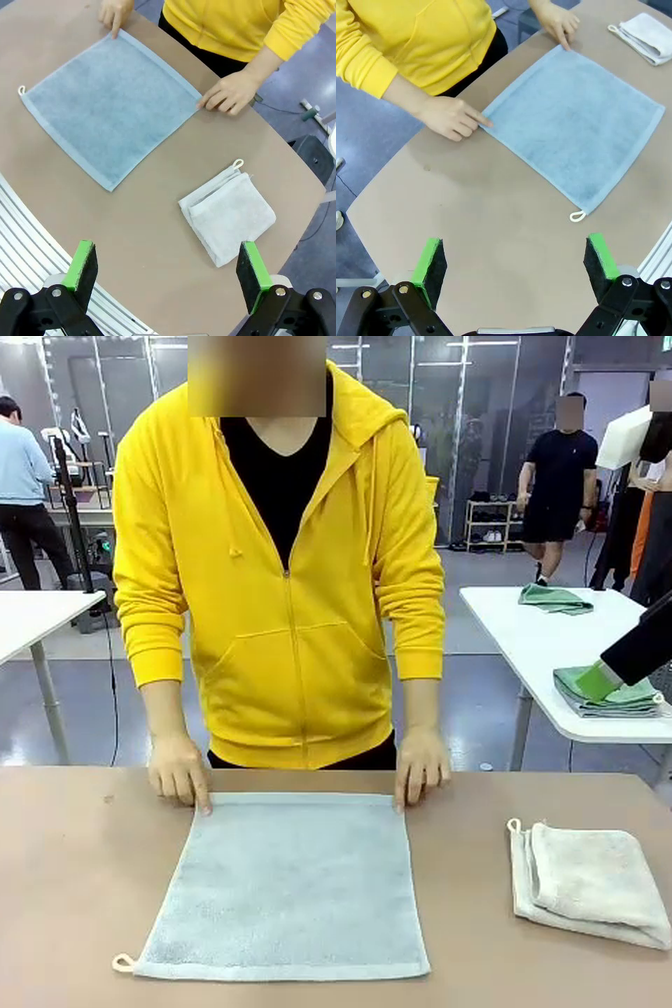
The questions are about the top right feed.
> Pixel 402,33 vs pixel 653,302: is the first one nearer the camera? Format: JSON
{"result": false}
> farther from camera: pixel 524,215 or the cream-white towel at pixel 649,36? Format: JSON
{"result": "cream-white towel at pixel 649,36"}
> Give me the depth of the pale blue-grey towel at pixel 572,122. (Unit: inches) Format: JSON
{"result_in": 22.5}
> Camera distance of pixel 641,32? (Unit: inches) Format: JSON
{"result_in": 24.2}
